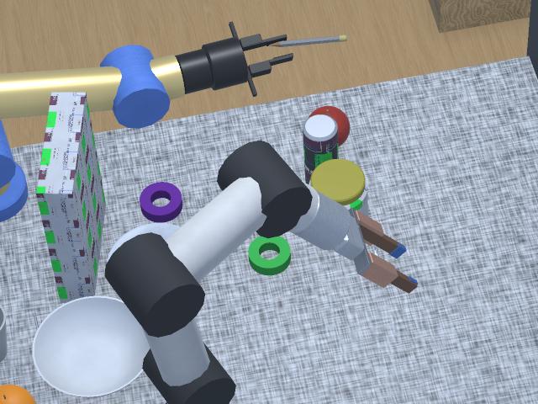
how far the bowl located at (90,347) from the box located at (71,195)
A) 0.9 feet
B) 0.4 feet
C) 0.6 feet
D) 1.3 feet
A

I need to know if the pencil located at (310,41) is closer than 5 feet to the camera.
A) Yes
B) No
B

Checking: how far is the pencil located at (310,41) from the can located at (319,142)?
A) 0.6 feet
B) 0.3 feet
A

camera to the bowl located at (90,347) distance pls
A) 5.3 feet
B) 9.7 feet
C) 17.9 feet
B

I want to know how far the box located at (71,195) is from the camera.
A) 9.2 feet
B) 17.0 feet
A

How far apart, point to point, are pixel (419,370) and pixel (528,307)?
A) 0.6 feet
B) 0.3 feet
A

